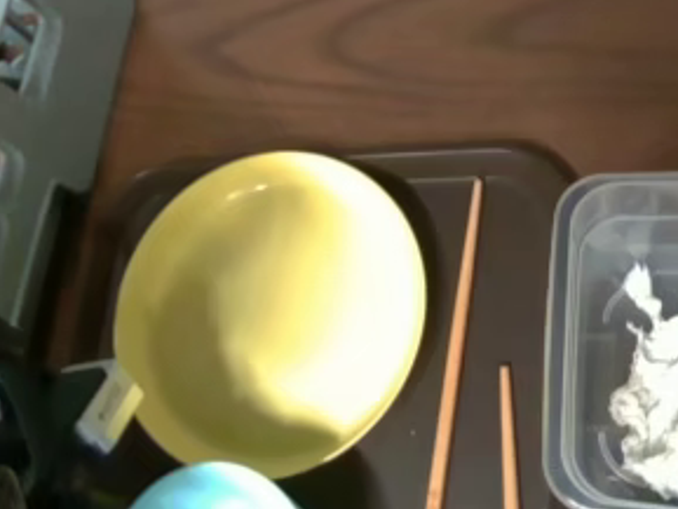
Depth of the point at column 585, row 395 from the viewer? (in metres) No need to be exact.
0.30 metres.

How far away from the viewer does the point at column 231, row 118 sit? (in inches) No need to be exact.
20 inches.

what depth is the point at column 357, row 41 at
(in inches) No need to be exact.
19 inches.

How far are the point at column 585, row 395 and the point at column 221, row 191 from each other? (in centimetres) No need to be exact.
26 centimetres.

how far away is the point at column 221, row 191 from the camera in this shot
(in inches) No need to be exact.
18 inches.

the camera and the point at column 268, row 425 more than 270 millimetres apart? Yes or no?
Yes.

